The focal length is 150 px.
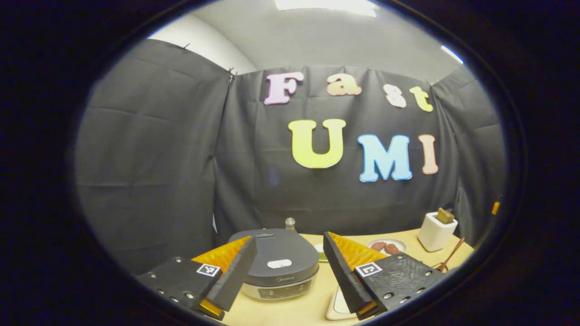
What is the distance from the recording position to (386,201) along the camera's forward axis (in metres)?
0.706

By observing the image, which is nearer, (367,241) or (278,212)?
(367,241)

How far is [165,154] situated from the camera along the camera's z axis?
592 mm

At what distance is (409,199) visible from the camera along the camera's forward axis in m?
0.659

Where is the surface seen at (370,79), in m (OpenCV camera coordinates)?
(0.627, -0.752, 0.807)

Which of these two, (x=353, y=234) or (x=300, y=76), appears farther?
(x=300, y=76)

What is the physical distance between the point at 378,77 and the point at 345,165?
885mm

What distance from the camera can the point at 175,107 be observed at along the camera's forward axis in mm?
623

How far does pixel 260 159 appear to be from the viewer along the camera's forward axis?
2.912ft

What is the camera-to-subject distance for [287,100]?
92.0cm

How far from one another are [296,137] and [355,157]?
0.379 m

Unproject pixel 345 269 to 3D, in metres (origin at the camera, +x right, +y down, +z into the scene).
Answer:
(0.039, 0.083, 0.070)

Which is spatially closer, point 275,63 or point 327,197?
point 327,197

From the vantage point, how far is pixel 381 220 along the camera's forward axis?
69.9 cm

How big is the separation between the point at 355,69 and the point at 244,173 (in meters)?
1.268

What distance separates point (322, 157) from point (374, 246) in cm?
61.1

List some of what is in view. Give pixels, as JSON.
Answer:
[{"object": "pale oval button", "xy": [279, 263]}, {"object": "wooden table", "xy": [290, 312]}]

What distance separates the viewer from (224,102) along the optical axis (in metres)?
1.015
